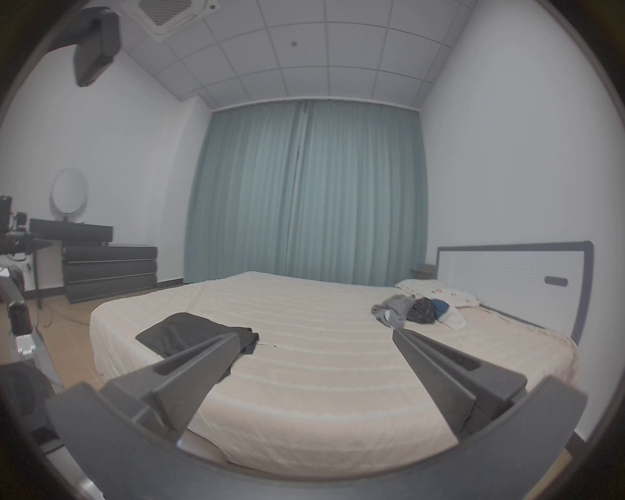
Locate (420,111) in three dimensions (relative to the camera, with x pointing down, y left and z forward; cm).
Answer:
(-200.4, -157.3, 173.9)

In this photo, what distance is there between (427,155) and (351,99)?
4.351 feet

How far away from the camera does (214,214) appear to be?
2076mm

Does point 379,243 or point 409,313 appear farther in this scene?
point 379,243

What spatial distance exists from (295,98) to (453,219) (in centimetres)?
261.0

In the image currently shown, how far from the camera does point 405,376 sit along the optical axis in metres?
0.341

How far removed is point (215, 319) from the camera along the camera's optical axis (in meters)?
0.563

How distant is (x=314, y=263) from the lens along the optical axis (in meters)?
1.908

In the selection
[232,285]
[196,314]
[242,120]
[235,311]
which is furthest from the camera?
[242,120]

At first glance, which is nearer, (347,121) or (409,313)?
(409,313)

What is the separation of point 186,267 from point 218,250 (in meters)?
0.670

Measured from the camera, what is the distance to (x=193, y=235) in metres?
2.117

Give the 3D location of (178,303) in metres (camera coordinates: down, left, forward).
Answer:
(0.233, 0.586, 0.602)

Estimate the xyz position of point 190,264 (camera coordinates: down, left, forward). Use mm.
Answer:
(206, 1758, 2122)

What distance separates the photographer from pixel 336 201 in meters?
1.888

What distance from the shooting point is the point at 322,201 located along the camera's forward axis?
1.904 m

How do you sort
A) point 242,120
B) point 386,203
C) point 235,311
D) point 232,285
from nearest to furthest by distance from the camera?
point 235,311, point 232,285, point 386,203, point 242,120

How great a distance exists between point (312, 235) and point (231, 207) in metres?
1.137

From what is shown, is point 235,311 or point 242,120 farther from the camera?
point 242,120

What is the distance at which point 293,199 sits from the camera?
1.936 meters

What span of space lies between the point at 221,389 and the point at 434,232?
2.161 m

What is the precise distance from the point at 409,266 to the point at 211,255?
254.4 cm

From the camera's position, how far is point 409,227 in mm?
1808
